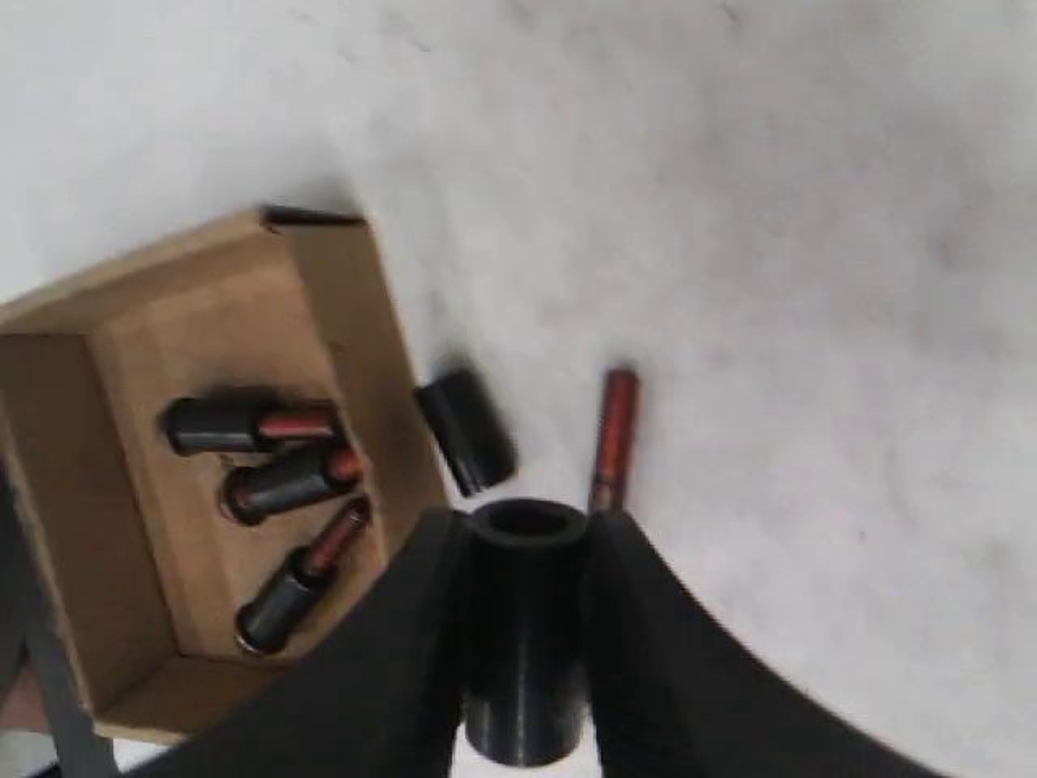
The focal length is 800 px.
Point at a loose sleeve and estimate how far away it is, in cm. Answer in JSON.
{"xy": [467, 431], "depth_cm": 22.4}
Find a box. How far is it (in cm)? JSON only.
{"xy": [177, 349], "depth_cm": 29.0}
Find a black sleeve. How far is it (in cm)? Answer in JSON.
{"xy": [522, 650], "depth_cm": 10.8}
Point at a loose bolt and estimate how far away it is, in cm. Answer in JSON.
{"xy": [613, 438], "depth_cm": 20.9}
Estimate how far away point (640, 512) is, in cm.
21.8
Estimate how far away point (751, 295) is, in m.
0.194
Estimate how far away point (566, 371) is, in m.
0.221
